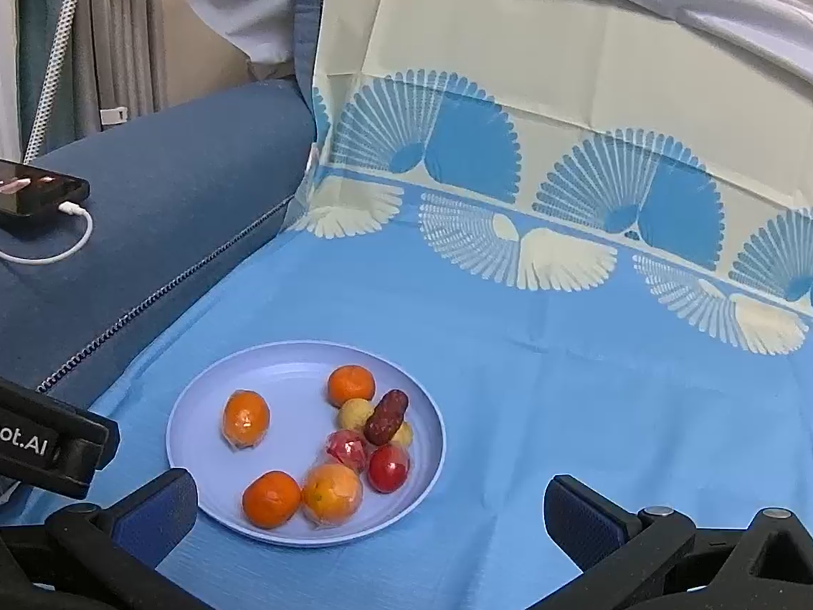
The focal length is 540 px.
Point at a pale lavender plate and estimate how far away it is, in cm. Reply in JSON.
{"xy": [286, 372], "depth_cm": 44.5}
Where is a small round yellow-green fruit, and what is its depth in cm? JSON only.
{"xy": [353, 415], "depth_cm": 39.5}
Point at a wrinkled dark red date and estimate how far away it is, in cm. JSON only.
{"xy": [389, 412], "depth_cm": 37.5}
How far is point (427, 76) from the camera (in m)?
0.659
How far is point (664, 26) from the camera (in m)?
0.532
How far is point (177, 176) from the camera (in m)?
0.483
